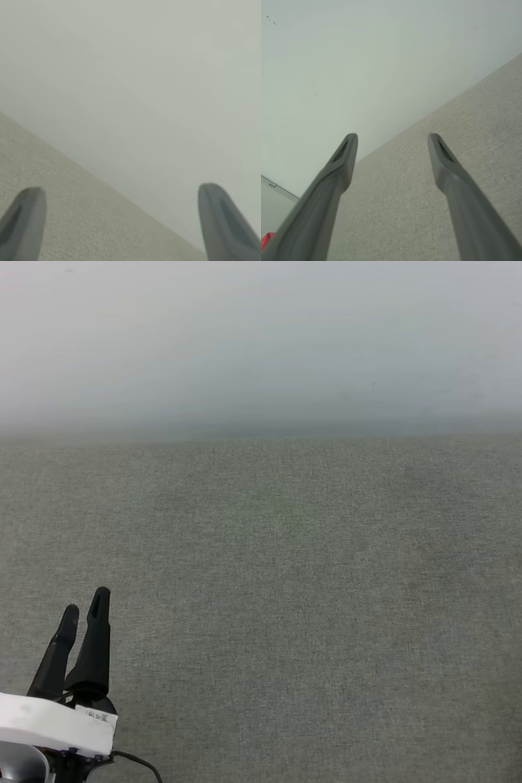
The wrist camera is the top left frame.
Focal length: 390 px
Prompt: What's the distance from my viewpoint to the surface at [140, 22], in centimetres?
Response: It's about 60.8 centimetres away.

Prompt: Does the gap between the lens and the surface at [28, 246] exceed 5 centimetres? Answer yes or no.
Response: yes

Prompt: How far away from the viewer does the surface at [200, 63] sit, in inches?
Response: Its depth is about 25.6 inches.

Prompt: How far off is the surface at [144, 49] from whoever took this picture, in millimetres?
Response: Approximately 628 millimetres.

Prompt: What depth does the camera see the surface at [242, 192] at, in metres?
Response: Close to 0.788 metres.

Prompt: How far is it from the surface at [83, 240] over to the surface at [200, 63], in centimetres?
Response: It comes to 39.4 centimetres.

